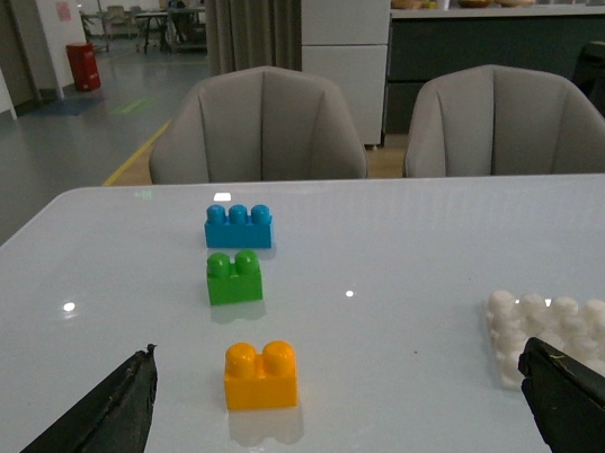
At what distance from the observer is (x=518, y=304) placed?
490mm

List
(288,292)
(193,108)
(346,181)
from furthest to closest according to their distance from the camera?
(193,108) > (346,181) > (288,292)

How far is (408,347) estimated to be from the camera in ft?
1.524

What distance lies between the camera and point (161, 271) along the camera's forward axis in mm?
601

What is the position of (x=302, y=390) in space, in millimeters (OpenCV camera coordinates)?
(0, 154, 414)

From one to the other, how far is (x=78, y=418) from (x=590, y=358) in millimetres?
466

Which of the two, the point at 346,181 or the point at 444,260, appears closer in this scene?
the point at 444,260

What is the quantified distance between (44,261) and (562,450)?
690mm

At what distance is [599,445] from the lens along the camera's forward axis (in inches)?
3.06

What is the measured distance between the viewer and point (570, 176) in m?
0.911

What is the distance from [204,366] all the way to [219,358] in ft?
0.056

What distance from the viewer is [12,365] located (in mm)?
449

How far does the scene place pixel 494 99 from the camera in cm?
105.3

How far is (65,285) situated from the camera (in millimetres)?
578

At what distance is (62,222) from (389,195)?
57.3 cm

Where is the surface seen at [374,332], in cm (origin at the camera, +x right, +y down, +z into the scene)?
(7.8, 11.6, 48.7)

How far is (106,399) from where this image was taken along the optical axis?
3.08 inches

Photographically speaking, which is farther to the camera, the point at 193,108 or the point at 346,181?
the point at 193,108

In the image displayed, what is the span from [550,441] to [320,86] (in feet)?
3.328

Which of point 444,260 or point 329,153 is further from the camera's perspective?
point 329,153

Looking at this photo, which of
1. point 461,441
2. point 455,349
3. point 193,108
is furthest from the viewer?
point 193,108

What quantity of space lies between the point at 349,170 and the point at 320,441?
27.01 inches

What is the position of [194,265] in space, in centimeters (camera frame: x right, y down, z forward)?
(-14.9, 5.4, 61.4)
